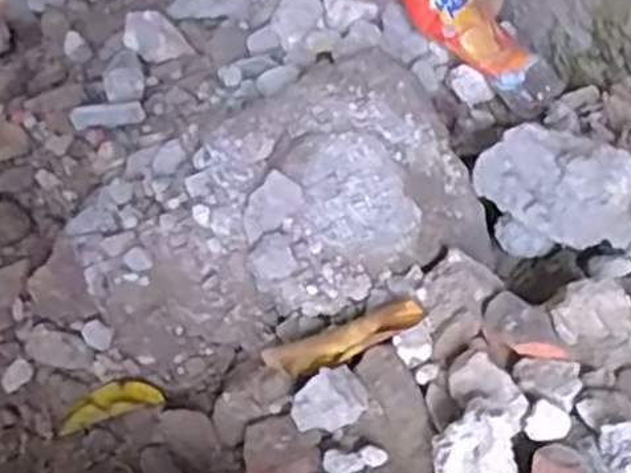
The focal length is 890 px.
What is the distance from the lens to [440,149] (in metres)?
0.664

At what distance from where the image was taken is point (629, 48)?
0.726 m

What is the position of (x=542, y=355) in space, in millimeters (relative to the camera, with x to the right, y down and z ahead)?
(144, 76, 553)

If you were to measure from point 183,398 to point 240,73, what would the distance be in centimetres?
30.1

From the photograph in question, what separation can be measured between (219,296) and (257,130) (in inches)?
5.34

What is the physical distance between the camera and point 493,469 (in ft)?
1.663

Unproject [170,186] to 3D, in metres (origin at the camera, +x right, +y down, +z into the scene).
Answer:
(-0.114, -0.040, 0.706)

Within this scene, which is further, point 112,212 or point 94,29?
point 94,29

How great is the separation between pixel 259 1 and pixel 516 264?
1.213 feet

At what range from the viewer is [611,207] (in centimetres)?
66.8

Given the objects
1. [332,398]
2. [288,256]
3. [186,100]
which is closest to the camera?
[332,398]

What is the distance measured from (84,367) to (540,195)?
0.369 metres

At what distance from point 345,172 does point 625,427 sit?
0.270 metres

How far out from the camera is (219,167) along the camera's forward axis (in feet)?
2.251

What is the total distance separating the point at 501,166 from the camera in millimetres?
668

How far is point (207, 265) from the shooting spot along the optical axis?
0.661m

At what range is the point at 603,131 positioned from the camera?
73.8 cm

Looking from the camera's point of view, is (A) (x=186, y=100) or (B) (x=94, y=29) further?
(B) (x=94, y=29)

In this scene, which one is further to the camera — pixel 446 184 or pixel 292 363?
pixel 446 184

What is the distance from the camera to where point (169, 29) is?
2.864 ft

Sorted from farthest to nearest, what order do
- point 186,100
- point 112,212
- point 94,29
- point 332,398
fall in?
point 94,29 > point 186,100 > point 112,212 > point 332,398

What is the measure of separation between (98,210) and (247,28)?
255 millimetres

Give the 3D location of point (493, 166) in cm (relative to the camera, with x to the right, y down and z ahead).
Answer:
(13.6, -5.4, 66.9)
